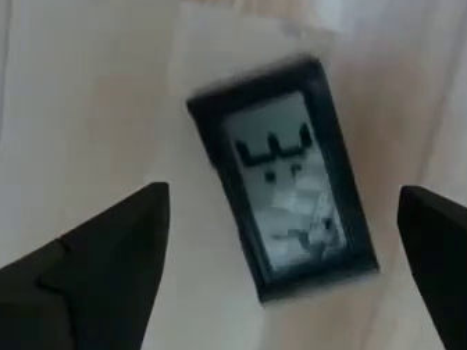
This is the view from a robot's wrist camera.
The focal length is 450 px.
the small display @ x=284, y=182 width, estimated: 3.4 centimetres
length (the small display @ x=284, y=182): 6.3 centimetres
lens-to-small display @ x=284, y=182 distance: 12.1 centimetres
